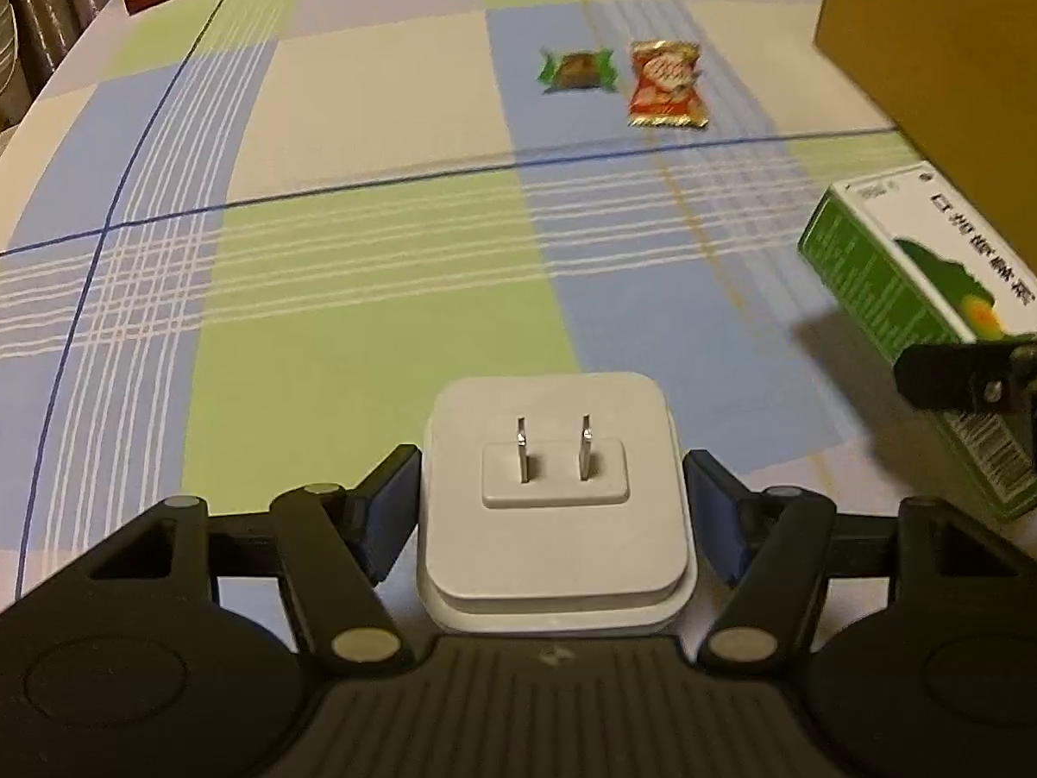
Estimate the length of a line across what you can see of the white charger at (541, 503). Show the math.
Actual size ≈ 5.3 cm
Endpoints: (421, 507), (686, 500)
Size in the image = √((686 - 421)² + (507 - 500)²) = 265 px
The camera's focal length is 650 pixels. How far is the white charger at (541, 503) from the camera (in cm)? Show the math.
Distance from the camera = focal length × actual size / size in the image = 650 × 5.3 / 265 = 13.0 cm
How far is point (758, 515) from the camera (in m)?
0.102
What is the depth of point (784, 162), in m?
0.310
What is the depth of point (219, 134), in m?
0.316
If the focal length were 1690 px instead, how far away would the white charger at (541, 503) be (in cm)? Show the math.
Distance from the camera = focal length × actual size / size in the image = 1690 × 5.3 / 265 = 33.8 cm
